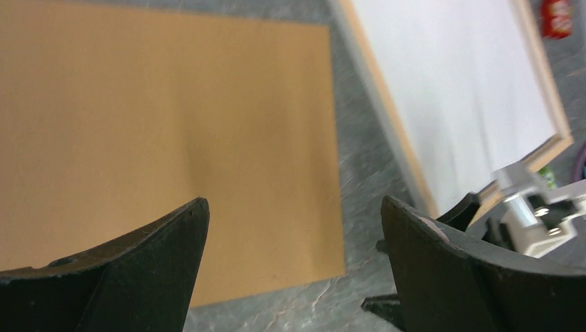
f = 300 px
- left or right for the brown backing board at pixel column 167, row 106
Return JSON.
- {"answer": "left"}
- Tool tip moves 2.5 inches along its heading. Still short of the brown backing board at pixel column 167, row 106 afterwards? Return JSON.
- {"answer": true}
